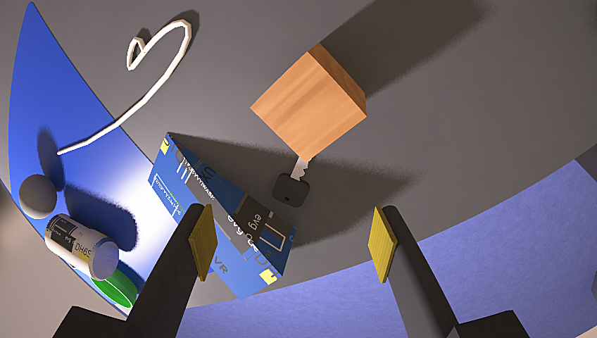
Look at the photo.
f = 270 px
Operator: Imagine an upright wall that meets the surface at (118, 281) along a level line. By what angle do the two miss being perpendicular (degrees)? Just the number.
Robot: 77
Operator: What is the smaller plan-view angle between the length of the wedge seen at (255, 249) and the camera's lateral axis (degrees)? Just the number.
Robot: 37
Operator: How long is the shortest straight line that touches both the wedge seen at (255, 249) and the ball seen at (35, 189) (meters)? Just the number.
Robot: 0.210
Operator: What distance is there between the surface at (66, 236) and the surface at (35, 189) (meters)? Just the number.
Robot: 0.080
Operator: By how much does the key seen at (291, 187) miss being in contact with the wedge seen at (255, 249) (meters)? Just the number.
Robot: 0.016
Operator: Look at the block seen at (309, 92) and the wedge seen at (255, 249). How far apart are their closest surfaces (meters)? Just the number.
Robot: 0.081
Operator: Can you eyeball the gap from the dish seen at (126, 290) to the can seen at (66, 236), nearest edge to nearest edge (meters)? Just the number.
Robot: 0.042
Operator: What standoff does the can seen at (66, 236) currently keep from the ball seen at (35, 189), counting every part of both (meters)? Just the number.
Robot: 0.007
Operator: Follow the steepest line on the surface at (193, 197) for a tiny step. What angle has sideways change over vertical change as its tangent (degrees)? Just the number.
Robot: 69
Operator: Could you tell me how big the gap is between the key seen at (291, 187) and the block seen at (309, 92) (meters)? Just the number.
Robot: 0.014
